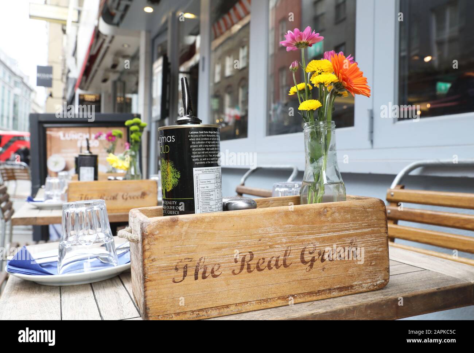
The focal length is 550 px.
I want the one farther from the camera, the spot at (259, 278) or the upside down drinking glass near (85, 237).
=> The upside down drinking glass near (85, 237).
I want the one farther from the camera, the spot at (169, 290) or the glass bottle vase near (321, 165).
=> The glass bottle vase near (321, 165).
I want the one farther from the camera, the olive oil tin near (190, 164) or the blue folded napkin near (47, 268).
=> The blue folded napkin.
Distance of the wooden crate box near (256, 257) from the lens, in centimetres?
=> About 69.8 cm.
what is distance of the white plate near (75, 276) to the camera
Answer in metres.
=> About 0.780 m.
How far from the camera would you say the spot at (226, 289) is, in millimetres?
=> About 685 mm.
